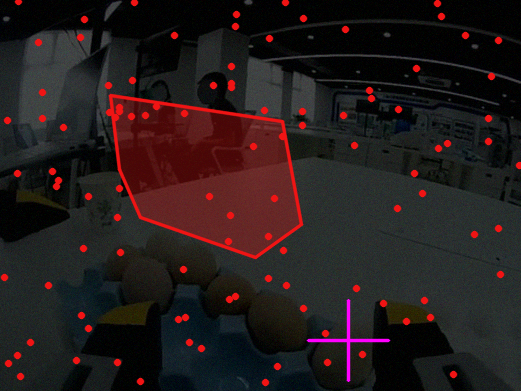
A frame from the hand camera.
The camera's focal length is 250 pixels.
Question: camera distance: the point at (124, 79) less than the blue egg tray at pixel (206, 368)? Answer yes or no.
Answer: No

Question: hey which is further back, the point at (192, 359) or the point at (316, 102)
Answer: point at (316, 102)

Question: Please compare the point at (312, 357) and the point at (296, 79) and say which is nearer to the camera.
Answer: point at (312, 357)

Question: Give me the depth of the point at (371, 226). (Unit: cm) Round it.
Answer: 40

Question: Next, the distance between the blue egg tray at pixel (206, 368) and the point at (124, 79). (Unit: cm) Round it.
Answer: 504

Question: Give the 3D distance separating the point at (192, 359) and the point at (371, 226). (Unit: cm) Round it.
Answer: 37

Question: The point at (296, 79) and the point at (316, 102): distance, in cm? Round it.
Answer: 86

